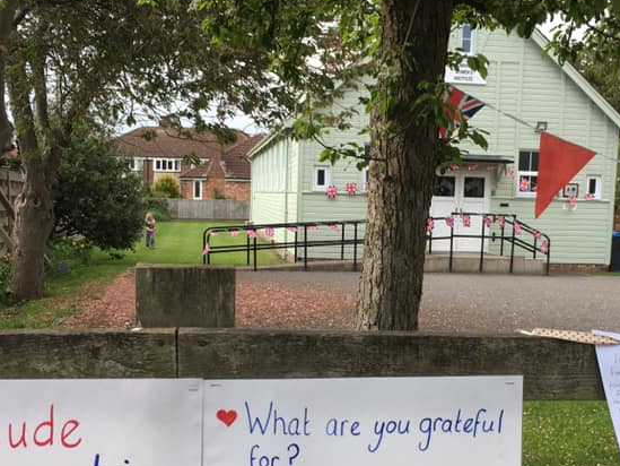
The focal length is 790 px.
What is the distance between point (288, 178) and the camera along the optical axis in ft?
74.8

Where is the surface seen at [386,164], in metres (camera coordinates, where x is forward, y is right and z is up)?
(4.15, 0.40, 0.35)

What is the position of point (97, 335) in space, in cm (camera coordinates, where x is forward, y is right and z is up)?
(191, -51, -25)

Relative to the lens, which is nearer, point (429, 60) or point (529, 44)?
point (429, 60)

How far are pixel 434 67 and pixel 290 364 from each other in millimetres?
2500

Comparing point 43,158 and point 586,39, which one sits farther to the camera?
point 43,158

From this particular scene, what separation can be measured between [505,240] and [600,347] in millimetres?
20146

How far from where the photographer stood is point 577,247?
21768 millimetres

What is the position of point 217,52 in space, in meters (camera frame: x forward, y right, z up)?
(9.62, -1.08, 2.10)

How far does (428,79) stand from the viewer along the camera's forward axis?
4016 mm

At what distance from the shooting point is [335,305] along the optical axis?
12641 mm

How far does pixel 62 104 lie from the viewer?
12.1m

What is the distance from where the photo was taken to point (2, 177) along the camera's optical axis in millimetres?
18539

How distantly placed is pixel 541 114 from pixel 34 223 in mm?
13734

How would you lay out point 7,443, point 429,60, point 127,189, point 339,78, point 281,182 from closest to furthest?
point 7,443 < point 429,60 < point 339,78 < point 127,189 < point 281,182

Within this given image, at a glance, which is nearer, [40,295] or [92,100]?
[92,100]

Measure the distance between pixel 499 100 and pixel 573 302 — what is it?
9.28 meters

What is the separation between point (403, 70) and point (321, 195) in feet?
56.7

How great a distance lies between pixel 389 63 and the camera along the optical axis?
12.9ft

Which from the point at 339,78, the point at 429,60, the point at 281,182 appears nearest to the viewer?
the point at 429,60

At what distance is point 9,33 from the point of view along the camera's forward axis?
8.91m

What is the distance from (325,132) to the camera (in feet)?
18.2

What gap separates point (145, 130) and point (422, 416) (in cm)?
894
